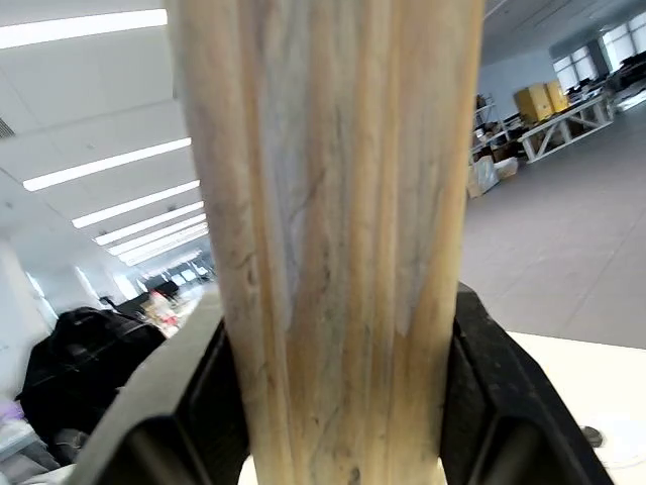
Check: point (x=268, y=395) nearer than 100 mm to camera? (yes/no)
yes
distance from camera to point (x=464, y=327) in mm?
63 mm
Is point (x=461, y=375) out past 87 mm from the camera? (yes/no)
no
